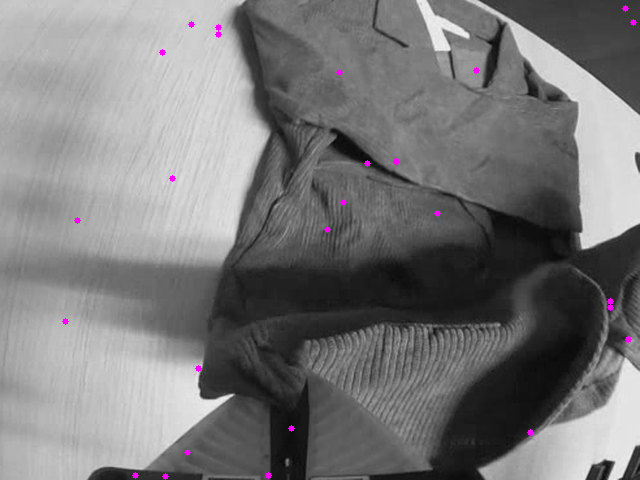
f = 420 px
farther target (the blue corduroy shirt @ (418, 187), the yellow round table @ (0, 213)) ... blue corduroy shirt
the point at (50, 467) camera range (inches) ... 7.9
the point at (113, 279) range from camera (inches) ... 9.9
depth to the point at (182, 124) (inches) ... 11.5
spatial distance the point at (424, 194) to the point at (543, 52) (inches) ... 16.2
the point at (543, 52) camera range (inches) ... 20.2
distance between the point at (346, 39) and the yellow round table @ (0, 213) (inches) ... 13.3
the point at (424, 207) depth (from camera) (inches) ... 13.7
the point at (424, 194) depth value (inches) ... 13.9
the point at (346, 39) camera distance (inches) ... 13.7
